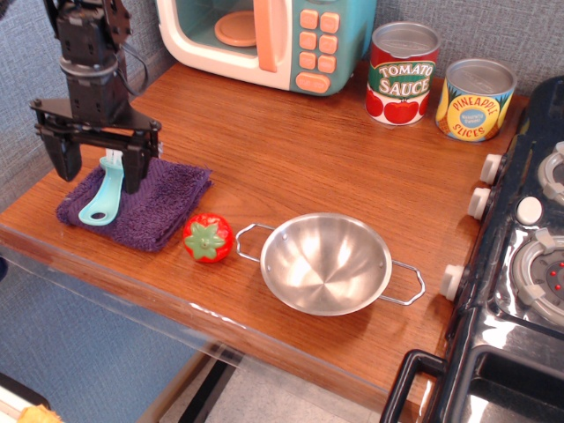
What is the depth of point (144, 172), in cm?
46.0
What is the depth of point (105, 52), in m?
0.377
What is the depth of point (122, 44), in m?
0.388
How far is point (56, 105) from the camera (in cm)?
41.8
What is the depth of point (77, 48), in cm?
36.9
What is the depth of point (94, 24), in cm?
35.6
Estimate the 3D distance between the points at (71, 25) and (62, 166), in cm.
12.6
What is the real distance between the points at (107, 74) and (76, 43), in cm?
2.8
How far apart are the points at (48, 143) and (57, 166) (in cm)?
2.3
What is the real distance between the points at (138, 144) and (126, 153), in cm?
1.2
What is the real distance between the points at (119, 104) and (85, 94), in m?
0.035
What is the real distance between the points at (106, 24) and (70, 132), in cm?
9.8
